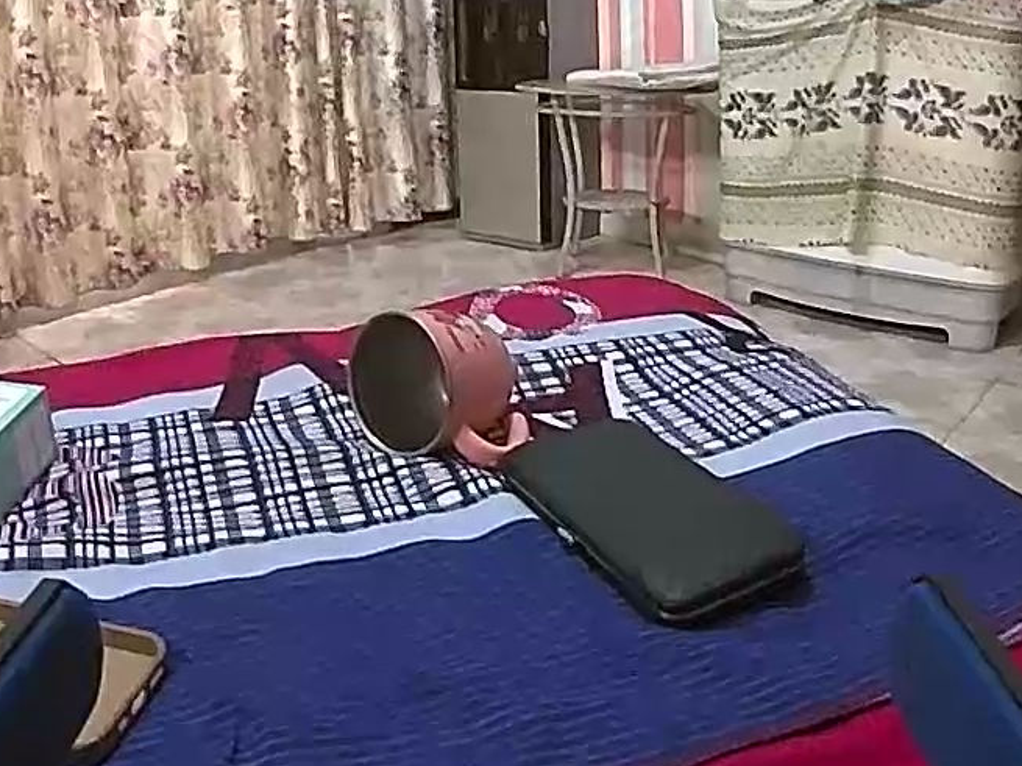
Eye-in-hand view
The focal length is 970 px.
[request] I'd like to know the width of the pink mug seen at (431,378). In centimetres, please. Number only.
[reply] 9.3
